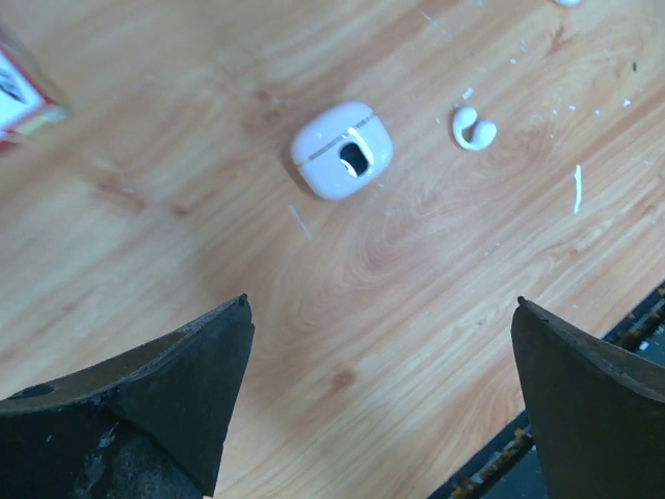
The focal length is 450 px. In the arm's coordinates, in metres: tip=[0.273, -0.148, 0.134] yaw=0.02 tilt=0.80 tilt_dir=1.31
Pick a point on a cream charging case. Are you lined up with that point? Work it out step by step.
Cream charging case: at (343, 146)
Where the gripper would land if lowered straight down: (323, 254)
Error right in the picture ≈ 0.006 m
Error up in the picture ≈ 0.063 m
Picture right, in the arm's axes = (cos(yaw), sin(yaw)) = (cos(0.02), sin(0.02)) = (1.000, 0.020)
Picture up, in the arm's axes = (-sin(yaw), cos(yaw)) = (-0.020, 1.000)
Move = error right × picture right + error up × picture up = 0.006 × (1.000, 0.020) + 0.063 × (-0.020, 1.000) = (0.005, 0.063) m
New position = tip + move = (0.273, -0.148) + (0.005, 0.063) = (0.278, -0.085) m
Distance to move = √(0.005² + 0.063²) = 0.063 m
Lined up (within 0.02 m)? 0.063 ≥ 0.02, so no
